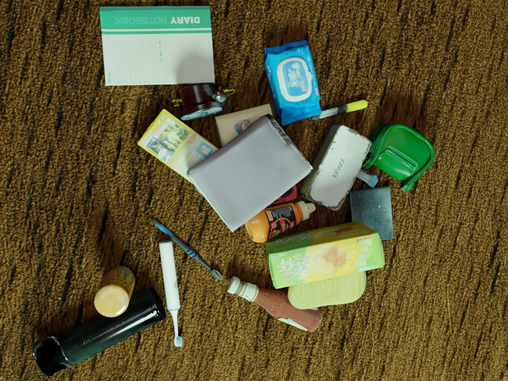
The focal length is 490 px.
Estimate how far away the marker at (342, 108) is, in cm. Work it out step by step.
Edge pixels: (311, 117), (367, 103)
Real size across the view ≈ 12.2 cm
Size in pixels = √((367 − 311)² + (117 − 103)²) = 58 px
Depth = focal length × real size / size in pixels = 490 × 12.2 / 58 = 103.1 cm
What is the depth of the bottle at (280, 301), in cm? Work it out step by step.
Edge pixels: (230, 280), (319, 325)
Real size across the view ≈ 20.7 cm
Size in pixels = √((319 − 230)² + (325 − 280)²) = 100 px
Depth = focal length × real size / size in pixels = 490 × 20.7 / 100 = 101.4 cm
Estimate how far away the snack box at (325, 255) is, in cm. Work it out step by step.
Edge pixels: (268, 264), (381, 242)
Real size across the view ≈ 22.6 cm
Size in pixels = √((381 − 268)² + (264 − 242)²) = 115 px
Depth = focal length × real size / size in pixels = 490 × 22.6 / 115 = 96.3 cm
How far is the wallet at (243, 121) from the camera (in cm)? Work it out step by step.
Edge pixels: (216, 127), (273, 113)
Real size across the view ≈ 11.7 cm
Size in pixels = √((273 − 216)² + (127 − 113)²) = 59 px
Depth = focal length × real size / size in pixels = 490 × 11.7 / 59 = 97.2 cm
